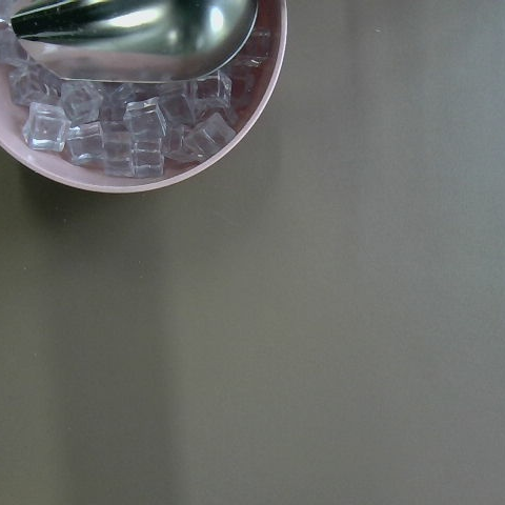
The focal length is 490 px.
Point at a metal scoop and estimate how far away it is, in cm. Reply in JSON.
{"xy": [138, 41], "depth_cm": 29.0}
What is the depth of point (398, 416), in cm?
39.3
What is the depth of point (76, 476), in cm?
39.2
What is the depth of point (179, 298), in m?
0.389
